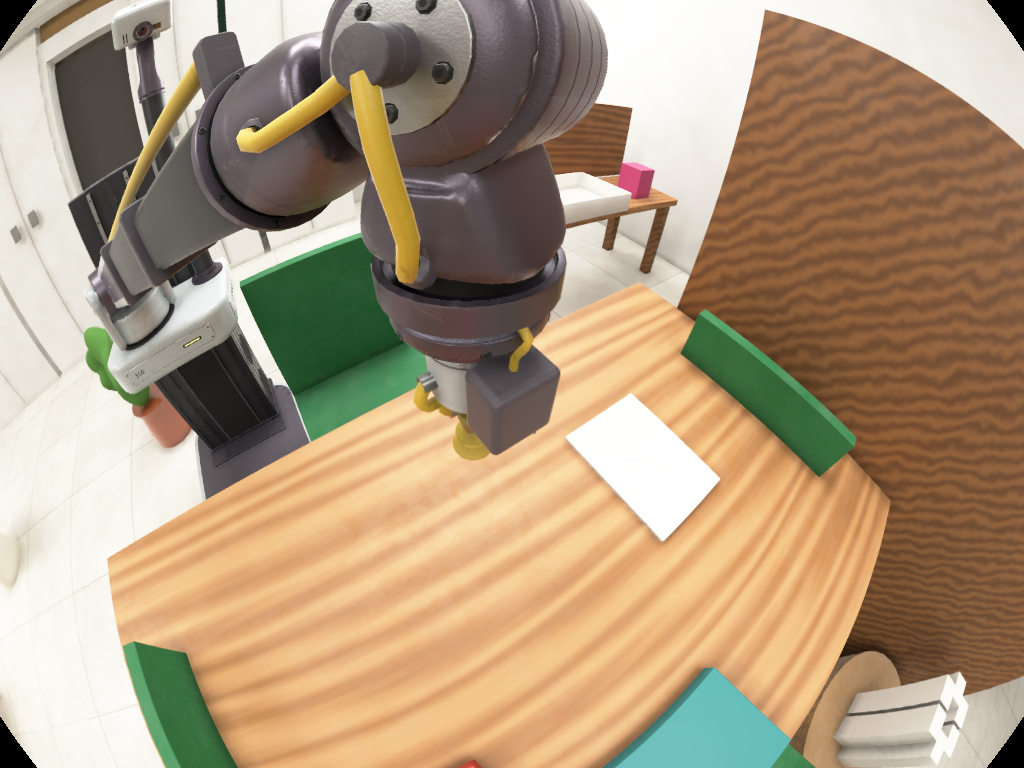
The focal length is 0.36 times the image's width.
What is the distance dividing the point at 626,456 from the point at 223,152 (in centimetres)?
57.5

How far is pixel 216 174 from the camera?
0.093 metres

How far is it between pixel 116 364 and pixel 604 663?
101.2 cm

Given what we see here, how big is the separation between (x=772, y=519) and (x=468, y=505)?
498 millimetres

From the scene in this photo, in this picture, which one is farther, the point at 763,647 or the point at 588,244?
the point at 588,244

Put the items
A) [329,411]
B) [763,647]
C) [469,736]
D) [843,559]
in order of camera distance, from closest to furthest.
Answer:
[469,736], [763,647], [843,559], [329,411]

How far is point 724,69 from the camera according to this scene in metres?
1.353

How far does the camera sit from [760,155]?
48.6cm

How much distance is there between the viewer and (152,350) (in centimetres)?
49.1

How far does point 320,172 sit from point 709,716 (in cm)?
58.5

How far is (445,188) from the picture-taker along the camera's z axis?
8.0 cm

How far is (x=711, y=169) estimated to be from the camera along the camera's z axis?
6.012 ft

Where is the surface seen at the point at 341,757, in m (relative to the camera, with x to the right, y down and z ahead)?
(-0.203, 0.444, 0.239)

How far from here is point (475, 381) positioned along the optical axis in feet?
0.432

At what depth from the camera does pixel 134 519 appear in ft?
3.082

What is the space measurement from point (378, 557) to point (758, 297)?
32.83 inches

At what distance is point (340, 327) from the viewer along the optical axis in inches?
35.19

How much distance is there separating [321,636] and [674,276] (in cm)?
265.9

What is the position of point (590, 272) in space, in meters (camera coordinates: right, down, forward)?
(0.506, -0.719, 2.262)

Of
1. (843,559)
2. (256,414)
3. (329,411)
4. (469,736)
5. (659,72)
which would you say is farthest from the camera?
(659,72)

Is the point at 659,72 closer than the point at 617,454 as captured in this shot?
No

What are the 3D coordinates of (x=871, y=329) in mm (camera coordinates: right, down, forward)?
(668, -101, 445)

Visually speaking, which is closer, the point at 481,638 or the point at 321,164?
the point at 321,164
